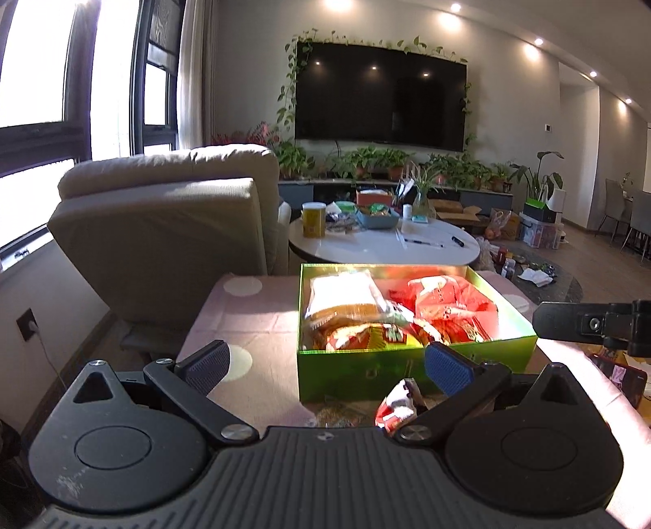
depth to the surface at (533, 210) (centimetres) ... 230
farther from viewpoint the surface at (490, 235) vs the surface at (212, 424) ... surface at (490, 235)
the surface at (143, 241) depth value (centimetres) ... 57
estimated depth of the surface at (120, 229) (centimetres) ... 53
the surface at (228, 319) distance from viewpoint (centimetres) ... 42
